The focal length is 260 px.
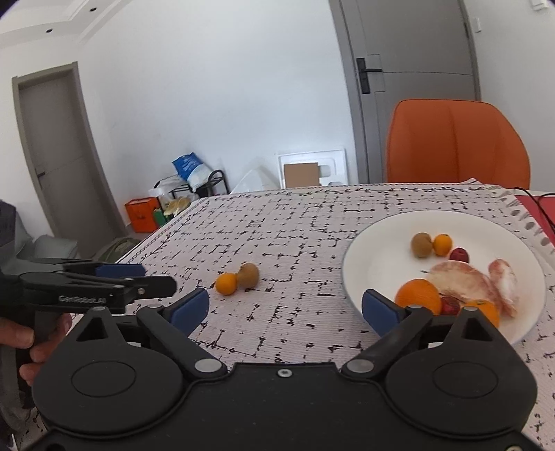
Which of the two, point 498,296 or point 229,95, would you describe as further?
point 229,95

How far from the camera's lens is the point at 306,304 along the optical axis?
24.9cm

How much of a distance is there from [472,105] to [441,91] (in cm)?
88.0

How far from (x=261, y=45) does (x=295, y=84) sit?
375mm

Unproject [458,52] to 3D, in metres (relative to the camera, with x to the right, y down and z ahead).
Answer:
(1.065, -1.087, 1.035)

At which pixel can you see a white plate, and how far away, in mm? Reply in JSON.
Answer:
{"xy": [375, 239], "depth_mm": 270}

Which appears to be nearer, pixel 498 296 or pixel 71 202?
pixel 498 296

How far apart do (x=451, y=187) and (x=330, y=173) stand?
1.334 m

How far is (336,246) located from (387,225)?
69 mm

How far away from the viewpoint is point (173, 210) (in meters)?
2.029

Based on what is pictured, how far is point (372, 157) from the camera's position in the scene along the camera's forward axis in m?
1.577

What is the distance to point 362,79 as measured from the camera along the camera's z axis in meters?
1.348

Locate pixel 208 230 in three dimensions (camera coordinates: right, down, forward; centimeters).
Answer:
(-13.3, 0.3, 43.9)

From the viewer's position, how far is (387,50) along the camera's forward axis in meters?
1.201

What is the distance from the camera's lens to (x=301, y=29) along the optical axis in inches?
50.47

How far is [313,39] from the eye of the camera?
130.0 cm

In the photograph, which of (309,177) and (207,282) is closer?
(207,282)

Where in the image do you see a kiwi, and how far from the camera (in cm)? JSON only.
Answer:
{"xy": [421, 245], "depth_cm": 25.2}

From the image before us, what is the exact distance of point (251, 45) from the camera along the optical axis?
1.423m
